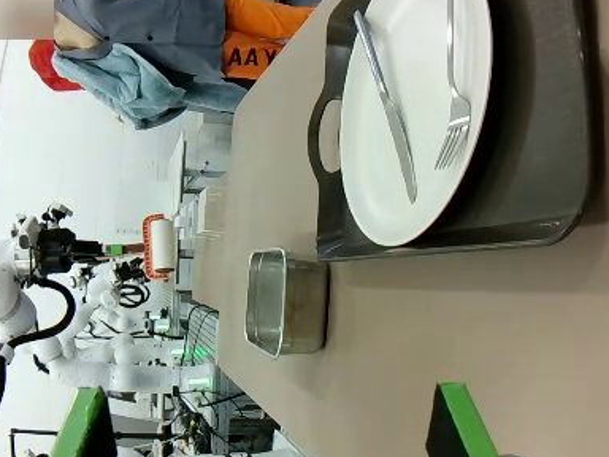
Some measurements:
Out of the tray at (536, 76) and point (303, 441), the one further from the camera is point (303, 441).
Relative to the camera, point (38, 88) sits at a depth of 4.182 meters.
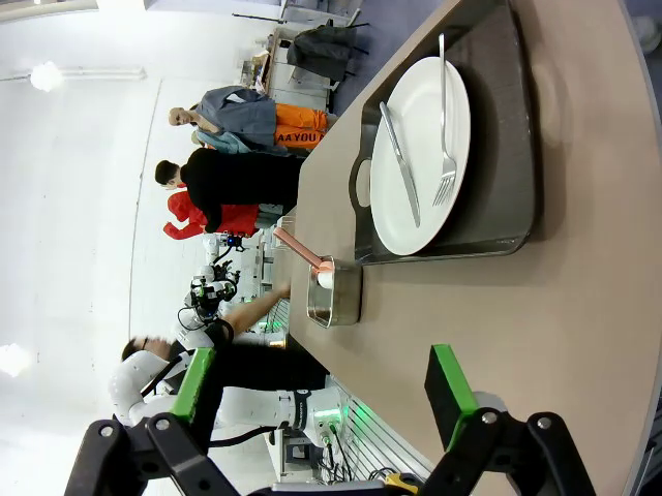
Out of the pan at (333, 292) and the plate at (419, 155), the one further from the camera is the pan.
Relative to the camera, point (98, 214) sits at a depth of 3.832 meters.
